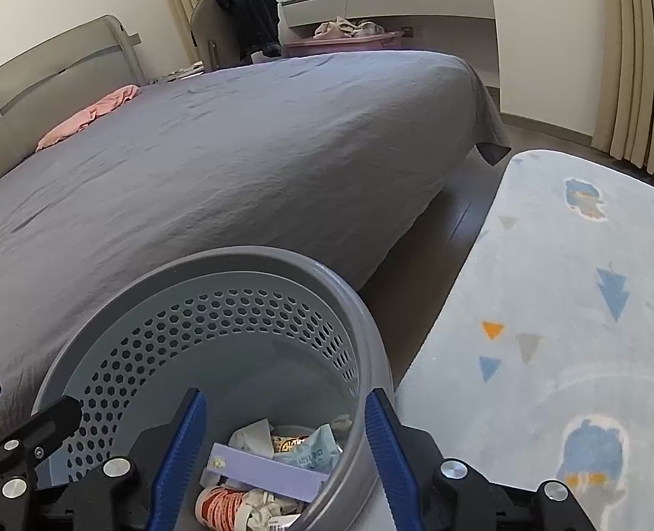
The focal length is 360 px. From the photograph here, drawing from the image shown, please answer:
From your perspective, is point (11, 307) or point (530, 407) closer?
point (530, 407)

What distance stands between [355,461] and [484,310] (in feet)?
0.455

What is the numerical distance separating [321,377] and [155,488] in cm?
27.2

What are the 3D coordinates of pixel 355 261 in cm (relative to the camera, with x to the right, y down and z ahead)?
(4.5, -0.7, 58.3)

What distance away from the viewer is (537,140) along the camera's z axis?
1486 millimetres

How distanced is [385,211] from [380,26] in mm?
2032

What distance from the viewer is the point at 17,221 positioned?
532mm

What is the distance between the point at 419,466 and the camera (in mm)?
75

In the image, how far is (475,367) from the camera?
196 millimetres

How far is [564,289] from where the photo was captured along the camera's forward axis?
0.231 metres

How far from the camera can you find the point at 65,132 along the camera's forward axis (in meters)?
1.450

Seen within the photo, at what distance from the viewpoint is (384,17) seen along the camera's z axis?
193.4cm

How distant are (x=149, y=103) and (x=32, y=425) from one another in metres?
1.428

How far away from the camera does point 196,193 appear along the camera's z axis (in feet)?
1.290

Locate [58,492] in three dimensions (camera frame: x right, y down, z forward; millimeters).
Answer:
(-64, 53, 56)

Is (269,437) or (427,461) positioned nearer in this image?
(427,461)

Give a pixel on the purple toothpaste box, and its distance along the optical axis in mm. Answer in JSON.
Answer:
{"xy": [266, 470], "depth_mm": 308}

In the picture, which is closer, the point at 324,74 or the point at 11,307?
the point at 11,307

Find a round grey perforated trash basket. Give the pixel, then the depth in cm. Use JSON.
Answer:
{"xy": [225, 262], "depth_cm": 29.2}
